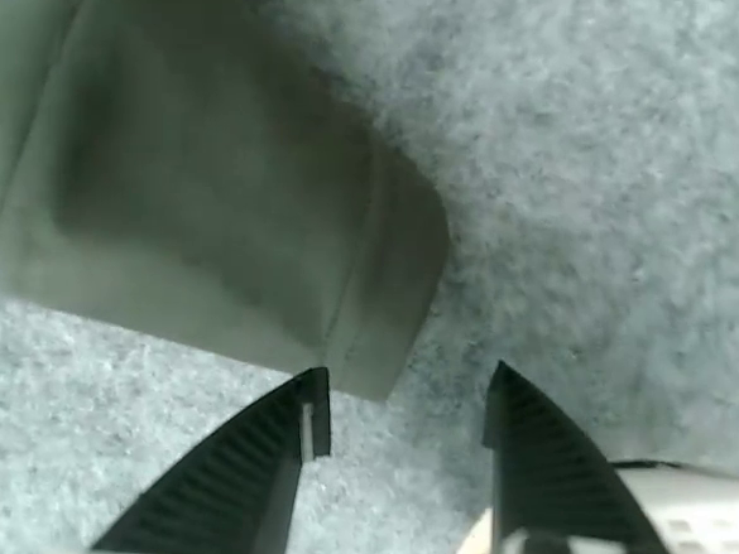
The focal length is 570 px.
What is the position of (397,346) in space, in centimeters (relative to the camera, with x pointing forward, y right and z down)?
(14.2, 0.7, 1.7)

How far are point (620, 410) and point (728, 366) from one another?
1.03 inches

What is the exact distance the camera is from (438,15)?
12.0cm

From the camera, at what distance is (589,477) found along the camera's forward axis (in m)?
0.092

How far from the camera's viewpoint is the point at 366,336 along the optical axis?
0.460 feet

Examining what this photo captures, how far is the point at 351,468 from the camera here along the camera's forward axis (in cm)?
15.7

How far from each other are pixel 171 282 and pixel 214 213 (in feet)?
0.065

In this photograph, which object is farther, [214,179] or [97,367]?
[97,367]

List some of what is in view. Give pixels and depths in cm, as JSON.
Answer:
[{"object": "olive shirt", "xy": [214, 211], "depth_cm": 13.0}]

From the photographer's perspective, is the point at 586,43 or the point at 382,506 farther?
the point at 382,506

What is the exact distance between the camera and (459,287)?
0.139 meters

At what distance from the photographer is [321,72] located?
0.405 ft

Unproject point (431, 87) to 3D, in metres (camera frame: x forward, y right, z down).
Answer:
(0.125, 0.013, -0.041)

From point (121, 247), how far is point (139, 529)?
7.0 centimetres

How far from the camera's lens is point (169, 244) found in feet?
0.432

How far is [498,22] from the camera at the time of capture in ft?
0.394

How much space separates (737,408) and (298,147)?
0.121m

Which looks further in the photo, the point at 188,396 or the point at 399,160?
the point at 188,396
